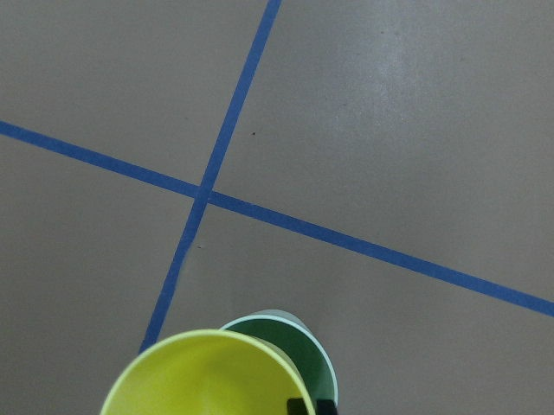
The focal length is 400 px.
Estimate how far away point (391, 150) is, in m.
0.309
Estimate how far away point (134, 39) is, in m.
0.318
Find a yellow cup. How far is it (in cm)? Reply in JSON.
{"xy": [202, 372], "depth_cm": 20.3}
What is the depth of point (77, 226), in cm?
30.3
